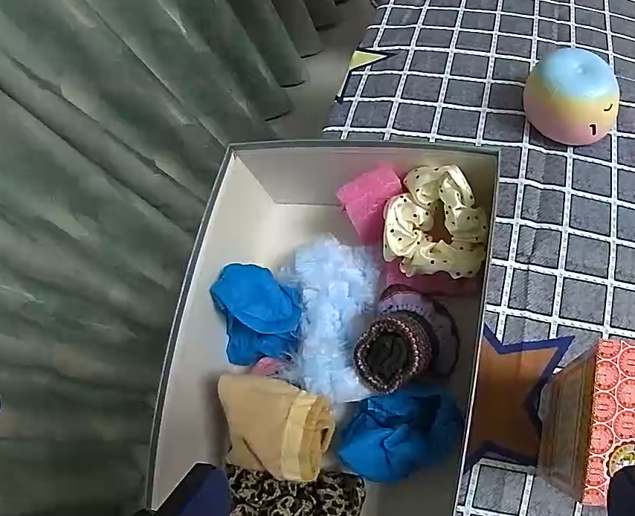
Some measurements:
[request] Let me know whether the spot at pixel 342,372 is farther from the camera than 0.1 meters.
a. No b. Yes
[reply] b
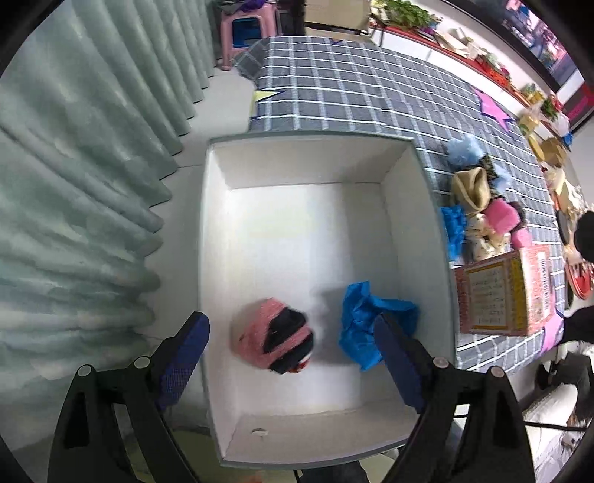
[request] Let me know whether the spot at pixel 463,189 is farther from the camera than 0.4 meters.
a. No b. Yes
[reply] a
